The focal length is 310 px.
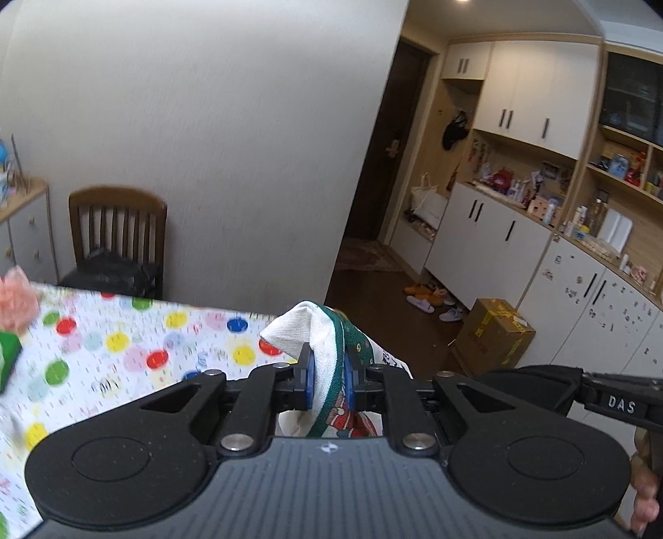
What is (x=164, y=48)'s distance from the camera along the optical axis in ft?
2.399

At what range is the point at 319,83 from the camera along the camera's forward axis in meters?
0.970

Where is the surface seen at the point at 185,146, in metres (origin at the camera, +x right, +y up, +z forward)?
(-0.505, 0.460, 0.948)

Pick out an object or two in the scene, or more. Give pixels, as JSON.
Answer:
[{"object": "green box", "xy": [8, 355]}]

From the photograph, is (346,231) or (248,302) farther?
(346,231)

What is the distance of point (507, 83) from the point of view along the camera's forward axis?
5.359 feet

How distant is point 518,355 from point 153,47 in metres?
2.296

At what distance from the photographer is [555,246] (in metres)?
1.430

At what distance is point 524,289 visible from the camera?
162.3 centimetres

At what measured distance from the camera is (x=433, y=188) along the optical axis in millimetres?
2757

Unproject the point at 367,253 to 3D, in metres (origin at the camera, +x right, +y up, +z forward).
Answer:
(0.377, 0.219, 2.941)

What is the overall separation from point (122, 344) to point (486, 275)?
2.077m

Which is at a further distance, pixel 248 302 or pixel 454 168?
pixel 454 168

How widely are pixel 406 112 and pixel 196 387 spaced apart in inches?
122.24

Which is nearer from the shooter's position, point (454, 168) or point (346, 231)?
point (454, 168)

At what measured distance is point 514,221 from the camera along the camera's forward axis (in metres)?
1.713

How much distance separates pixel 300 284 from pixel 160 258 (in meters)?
0.621

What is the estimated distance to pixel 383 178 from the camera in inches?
114.37
